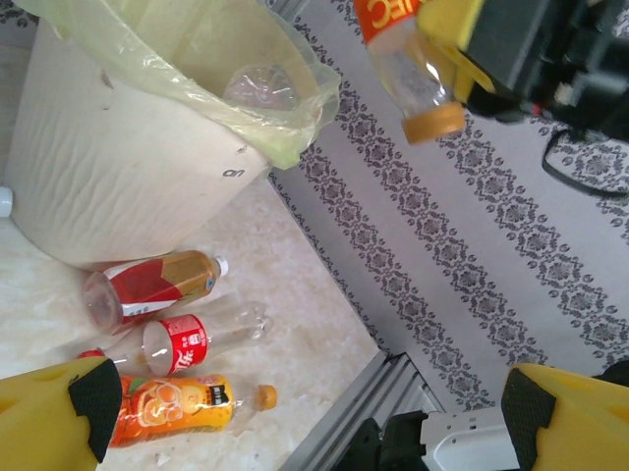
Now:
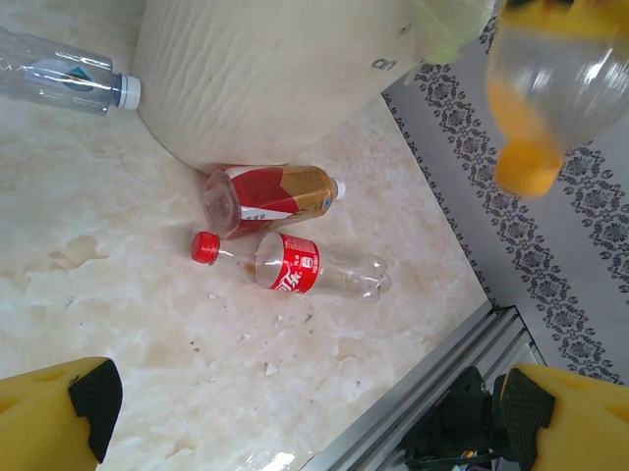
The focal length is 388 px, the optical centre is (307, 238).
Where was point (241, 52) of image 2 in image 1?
[104, 170]
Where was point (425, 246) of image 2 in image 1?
[315, 310]
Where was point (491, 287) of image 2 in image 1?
[384, 337]
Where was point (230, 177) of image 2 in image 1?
[108, 277]
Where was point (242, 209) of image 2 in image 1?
[123, 306]
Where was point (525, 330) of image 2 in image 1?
[417, 373]
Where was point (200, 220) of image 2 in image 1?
[83, 318]
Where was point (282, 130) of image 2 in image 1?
[155, 228]
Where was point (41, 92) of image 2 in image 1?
out of view
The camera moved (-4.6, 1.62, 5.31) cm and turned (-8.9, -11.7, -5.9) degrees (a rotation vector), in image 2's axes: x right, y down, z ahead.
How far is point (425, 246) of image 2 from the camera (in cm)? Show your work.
Same point in image 1: (315, 310)
Lens distortion: small
Without the rotation = (315, 310) rotated by (8.9, 11.7, 5.9) degrees = (390, 254)
Parallax in x = 390 - 425 = -35 px
Pixels from centre = 390 - 307 = 83 px
Depth = (focal length * move right - pixels from centre * move ahead) / parallax = (388 * (-4.6) - 83 * 5.31) / (-35) = (-1784.8 - 440.73) / (-35) = -2225.53 / (-35) = 63.6 cm
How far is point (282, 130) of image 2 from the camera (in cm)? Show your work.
Same point in image 1: (155, 228)
Lens distortion: small
Without the rotation = (155, 228) rotated by (8.9, 11.7, 5.9) degrees = (244, 158)
Parallax in x = 244 - 282 = -38 px
Pixels from centre = 244 - 307 = -63 px
Depth = (focal length * move right - pixels from centre * move ahead) / parallax = (388 * (-4.6) - (-63) * 5.31) / (-38) = (-1784.8 - (-334.53)) / (-38) = -1450.27 / (-38) = 38.2 cm
